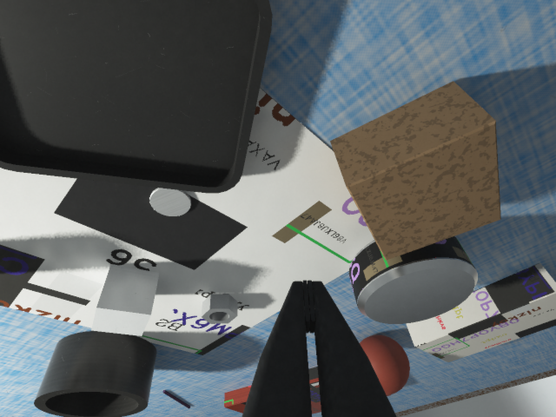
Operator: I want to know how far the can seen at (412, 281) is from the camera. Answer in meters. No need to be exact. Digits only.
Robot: 0.21
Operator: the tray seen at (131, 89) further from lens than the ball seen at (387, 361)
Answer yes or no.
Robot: no
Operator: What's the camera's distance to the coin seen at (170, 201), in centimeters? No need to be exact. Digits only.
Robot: 19
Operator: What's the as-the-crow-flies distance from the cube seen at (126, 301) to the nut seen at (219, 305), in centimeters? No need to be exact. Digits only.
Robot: 7
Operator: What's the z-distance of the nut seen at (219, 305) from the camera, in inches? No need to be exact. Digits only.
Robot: 10
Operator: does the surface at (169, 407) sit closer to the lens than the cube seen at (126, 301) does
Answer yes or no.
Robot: no
